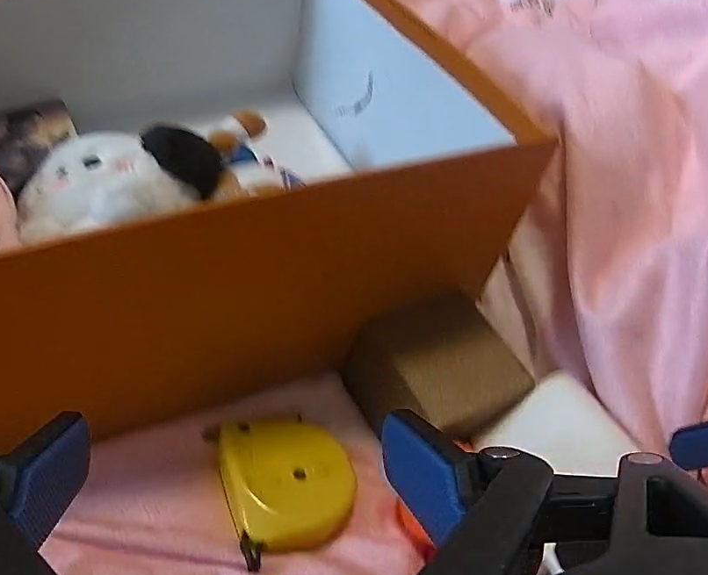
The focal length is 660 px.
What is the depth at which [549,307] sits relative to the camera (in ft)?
1.066

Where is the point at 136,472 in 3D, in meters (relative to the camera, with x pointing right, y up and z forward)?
(-0.083, -0.073, 0.239)

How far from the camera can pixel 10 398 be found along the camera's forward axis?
19.8cm

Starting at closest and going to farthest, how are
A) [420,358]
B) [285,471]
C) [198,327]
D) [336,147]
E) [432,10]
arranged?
[198,327]
[285,471]
[420,358]
[336,147]
[432,10]

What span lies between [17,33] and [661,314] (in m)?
0.359

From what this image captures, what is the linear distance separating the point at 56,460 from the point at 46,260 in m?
0.080

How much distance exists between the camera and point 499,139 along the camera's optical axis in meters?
0.286

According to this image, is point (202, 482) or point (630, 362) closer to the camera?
point (202, 482)

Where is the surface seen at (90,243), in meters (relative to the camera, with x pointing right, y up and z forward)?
(-0.073, 0.012, 0.171)

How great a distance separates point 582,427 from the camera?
265mm

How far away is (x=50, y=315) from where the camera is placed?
0.181m

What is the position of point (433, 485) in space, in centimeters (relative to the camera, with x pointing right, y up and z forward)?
(1.5, -3.5, 11.4)

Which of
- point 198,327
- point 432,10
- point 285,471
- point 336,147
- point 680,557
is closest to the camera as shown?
point 680,557

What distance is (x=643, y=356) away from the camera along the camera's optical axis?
0.924ft

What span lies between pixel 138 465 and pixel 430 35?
23.9 centimetres

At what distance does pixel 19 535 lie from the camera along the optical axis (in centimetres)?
6.9

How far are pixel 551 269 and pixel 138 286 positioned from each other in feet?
0.702

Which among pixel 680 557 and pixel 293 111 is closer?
pixel 680 557

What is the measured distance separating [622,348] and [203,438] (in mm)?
187

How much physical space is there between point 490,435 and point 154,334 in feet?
0.489

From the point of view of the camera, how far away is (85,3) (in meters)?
0.314

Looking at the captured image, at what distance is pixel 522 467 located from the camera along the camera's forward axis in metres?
0.100
